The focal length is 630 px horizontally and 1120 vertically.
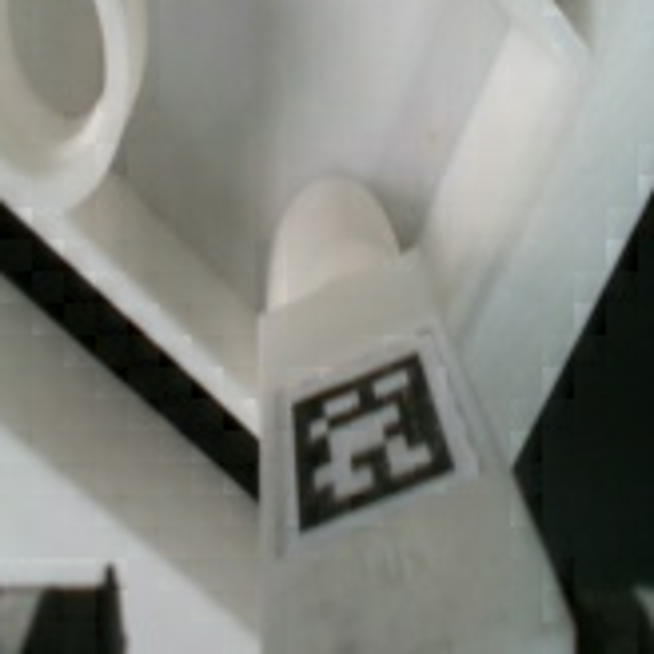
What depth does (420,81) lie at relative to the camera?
14.5 cm

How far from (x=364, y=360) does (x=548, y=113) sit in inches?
1.98

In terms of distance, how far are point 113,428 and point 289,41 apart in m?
0.064

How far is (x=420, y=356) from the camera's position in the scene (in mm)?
98

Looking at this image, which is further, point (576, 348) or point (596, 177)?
point (576, 348)

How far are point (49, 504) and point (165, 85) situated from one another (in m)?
0.056

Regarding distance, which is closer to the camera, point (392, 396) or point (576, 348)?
point (392, 396)

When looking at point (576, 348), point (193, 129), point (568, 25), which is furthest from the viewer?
point (576, 348)

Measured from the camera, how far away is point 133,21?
0.118 metres

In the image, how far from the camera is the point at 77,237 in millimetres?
118

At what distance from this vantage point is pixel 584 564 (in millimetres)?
186

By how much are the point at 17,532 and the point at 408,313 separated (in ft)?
0.276

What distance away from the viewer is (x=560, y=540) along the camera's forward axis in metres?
0.183

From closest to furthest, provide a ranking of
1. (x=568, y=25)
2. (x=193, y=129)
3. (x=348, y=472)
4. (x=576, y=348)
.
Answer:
(x=348, y=472)
(x=568, y=25)
(x=193, y=129)
(x=576, y=348)

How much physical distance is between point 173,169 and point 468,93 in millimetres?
69

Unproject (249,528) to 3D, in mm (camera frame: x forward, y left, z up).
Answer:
(157, 19, -28)

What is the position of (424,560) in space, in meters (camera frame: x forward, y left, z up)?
(0.074, -0.011, -0.015)

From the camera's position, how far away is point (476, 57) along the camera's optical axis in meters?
0.145

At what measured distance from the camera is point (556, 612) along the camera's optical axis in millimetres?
65

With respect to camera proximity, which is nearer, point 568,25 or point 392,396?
point 392,396

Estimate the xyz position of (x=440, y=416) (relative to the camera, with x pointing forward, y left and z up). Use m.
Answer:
(0.089, -0.016, -0.007)

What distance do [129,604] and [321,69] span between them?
7.9 cm

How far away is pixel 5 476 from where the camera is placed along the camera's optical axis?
0.408ft
